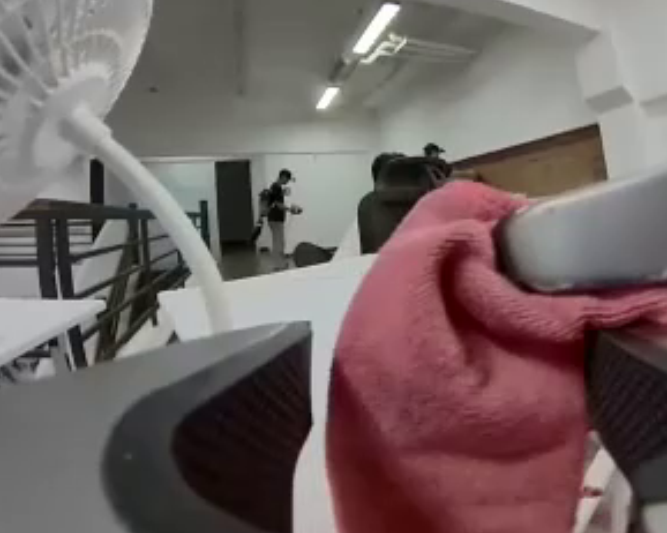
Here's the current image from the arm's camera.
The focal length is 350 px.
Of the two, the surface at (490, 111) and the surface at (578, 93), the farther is the surface at (490, 111).
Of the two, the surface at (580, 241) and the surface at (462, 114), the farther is the surface at (462, 114).
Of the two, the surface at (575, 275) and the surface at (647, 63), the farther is the surface at (647, 63).
